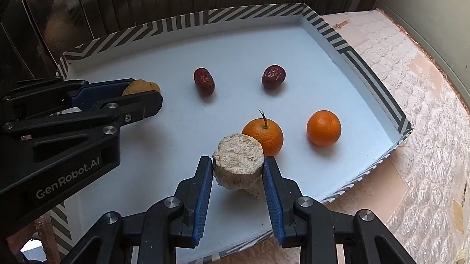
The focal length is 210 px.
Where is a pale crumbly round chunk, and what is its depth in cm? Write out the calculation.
Position in the image: (238, 159)
Endpoints: (238, 133), (238, 188)
Size in pixels = 188 − 133 = 55 px
Actual size ≈ 3.3 cm
Distance = focal length × actual size / size in pixels = 210 × 3.3 / 55 = 12.6 cm
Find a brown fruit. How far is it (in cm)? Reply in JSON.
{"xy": [204, 82], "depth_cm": 17.9}
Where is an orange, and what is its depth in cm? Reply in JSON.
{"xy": [323, 127], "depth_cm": 15.9}
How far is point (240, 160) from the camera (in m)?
0.115
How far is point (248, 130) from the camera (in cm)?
14.9
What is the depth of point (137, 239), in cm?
6.3
